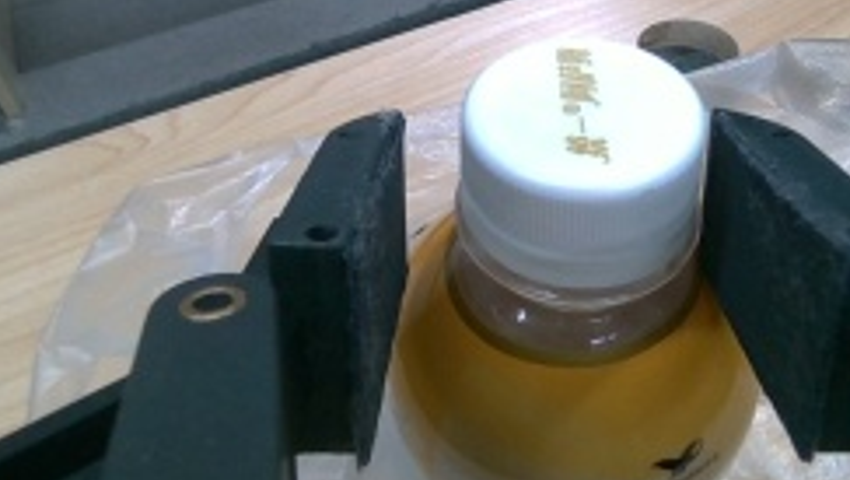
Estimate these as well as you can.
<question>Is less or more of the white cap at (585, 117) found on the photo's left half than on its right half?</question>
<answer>Less</answer>
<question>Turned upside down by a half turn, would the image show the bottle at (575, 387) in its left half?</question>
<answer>Yes</answer>
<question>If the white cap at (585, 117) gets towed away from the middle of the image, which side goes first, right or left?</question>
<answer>Right</answer>
